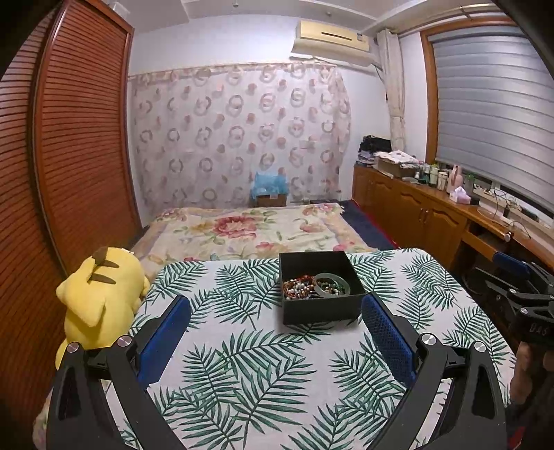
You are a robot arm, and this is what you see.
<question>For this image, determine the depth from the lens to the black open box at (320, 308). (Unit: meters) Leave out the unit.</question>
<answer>0.299</answer>
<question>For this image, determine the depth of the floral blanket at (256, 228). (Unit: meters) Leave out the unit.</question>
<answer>1.269</answer>
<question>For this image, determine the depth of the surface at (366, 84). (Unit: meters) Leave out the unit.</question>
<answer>1.824</answer>
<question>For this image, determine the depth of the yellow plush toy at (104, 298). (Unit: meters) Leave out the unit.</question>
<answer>0.428</answer>
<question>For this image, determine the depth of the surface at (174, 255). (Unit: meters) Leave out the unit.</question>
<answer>0.952</answer>
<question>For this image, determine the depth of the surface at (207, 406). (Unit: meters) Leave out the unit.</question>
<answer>0.188</answer>
